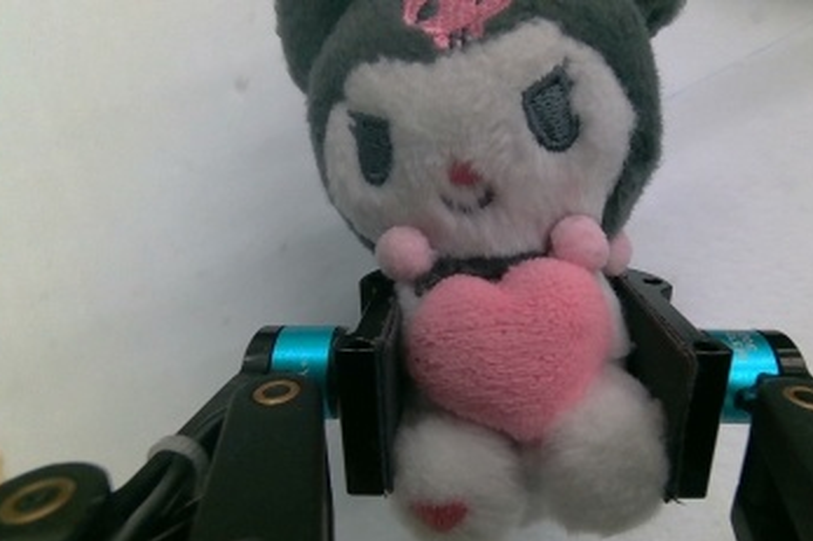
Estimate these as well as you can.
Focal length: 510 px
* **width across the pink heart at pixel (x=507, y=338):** 2.5 centimeters
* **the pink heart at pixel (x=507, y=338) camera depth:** 6.5 centimeters
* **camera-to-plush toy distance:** 6.2 centimeters
